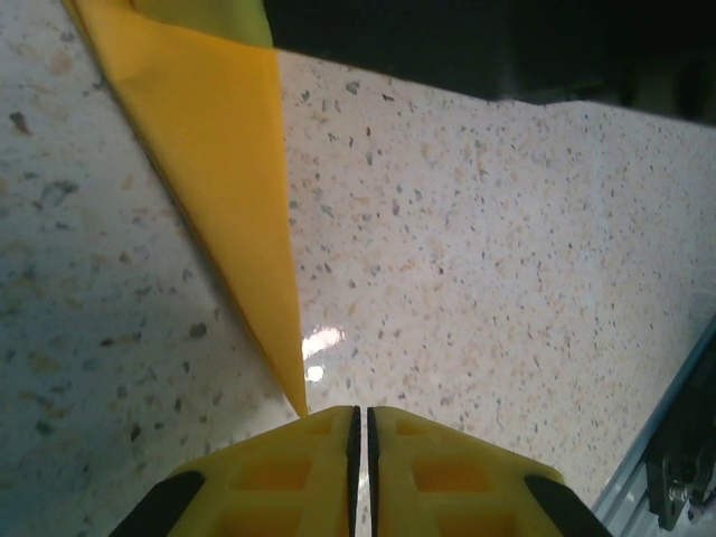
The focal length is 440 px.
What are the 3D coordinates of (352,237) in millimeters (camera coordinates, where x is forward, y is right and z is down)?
(117, -1, -8)

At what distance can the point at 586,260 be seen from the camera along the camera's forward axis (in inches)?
7.94

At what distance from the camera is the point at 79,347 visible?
80 millimetres

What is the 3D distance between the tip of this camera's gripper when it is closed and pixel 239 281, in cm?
4.1

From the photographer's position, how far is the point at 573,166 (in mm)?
186

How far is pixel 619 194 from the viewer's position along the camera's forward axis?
0.22 m

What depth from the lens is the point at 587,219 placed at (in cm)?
19.9

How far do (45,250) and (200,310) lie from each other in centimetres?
3.0

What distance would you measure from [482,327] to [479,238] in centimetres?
3.2

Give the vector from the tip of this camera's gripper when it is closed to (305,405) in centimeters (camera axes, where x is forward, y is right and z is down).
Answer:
(1.7, -1.4, 0.0)

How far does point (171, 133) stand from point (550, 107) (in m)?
0.15

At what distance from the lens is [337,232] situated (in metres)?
0.11

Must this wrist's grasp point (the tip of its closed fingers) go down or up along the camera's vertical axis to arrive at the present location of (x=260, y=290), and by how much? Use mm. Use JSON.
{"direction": "up", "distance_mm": 29}

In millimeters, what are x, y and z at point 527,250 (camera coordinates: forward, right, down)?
(170, 66, -7)

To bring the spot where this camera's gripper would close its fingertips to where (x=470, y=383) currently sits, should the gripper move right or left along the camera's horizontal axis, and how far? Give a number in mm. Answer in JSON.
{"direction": "right", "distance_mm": 39}

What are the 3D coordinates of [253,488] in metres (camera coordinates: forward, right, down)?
(0.068, -0.016, 0.034)

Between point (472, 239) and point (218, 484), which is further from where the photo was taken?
point (472, 239)

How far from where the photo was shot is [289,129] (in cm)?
10.2

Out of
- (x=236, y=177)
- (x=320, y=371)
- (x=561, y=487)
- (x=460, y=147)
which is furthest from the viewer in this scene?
(x=460, y=147)

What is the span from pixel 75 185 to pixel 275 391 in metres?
0.06

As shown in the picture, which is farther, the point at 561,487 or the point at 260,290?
the point at 260,290

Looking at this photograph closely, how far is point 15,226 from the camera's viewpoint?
0.07 m

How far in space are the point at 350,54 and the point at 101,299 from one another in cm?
6.3

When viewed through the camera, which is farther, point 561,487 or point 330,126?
point 330,126

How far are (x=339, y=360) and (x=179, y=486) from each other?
0.06m

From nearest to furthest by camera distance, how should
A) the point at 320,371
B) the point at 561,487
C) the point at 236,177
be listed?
the point at 561,487 → the point at 236,177 → the point at 320,371

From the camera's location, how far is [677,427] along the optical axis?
28.7 centimetres
